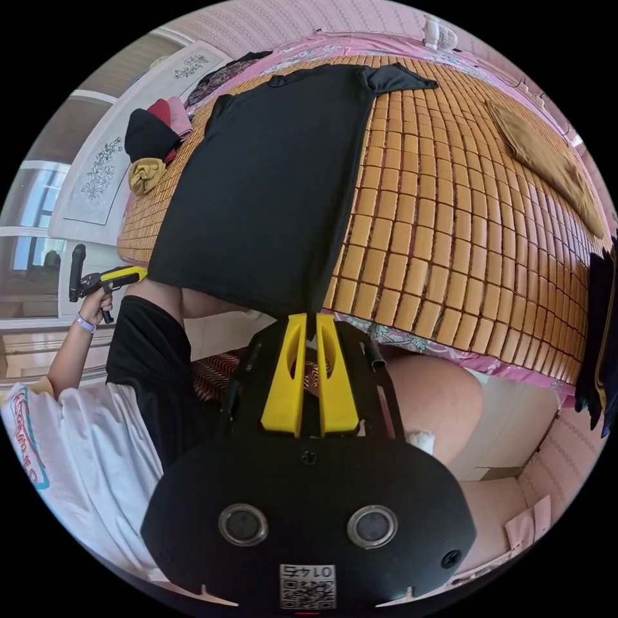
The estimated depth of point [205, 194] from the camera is 10.0 inches.
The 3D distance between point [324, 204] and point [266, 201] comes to 3.3 inches.
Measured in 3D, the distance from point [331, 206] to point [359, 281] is 3.7 inches.
